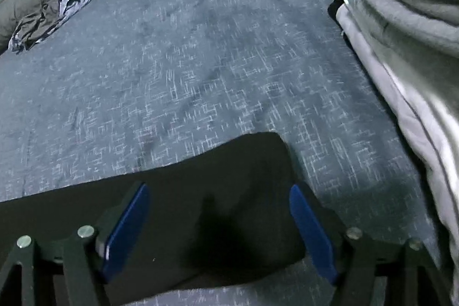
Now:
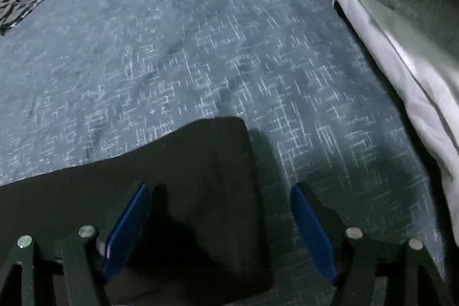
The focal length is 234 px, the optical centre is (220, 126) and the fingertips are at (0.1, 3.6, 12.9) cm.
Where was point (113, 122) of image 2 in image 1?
[161, 136]
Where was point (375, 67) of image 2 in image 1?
[375, 90]
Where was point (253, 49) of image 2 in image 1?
[279, 77]
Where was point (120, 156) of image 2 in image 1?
[170, 165]
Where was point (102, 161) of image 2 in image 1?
[153, 169]
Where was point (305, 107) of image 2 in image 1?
[321, 124]
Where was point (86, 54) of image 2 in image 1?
[128, 75]
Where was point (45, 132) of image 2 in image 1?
[91, 144]
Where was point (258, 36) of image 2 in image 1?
[282, 66]
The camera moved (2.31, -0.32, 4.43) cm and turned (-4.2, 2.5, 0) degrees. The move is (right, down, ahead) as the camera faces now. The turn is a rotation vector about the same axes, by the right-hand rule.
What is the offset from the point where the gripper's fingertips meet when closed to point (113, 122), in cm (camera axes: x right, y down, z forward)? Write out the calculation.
Same point in image 1: (161, 136)
Lens distortion: too large to triangulate
Depth ≈ 18.4 cm
Right of the camera ≈ -9.1 cm
Down from the camera ≈ -0.4 cm
From the fingertips = (right, down, depth) − fingertips = (-9.1, -0.4, 18.4) − (0.1, 3.6, 12.9) = (-9.2, -4.0, 5.5) cm
Between the fingers? no
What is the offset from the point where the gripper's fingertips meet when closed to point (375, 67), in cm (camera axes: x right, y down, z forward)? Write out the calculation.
Same point in image 1: (375, 90)
Lens distortion: too large to triangulate
Depth ≈ 15.5 cm
Right of the camera ≈ 12.5 cm
Down from the camera ≈ -4.8 cm
From the fingertips = (right, down, depth) − fingertips = (12.5, -4.8, 15.5) − (0.1, 3.6, 12.9) = (12.4, -8.4, 2.6) cm
Between the fingers? no
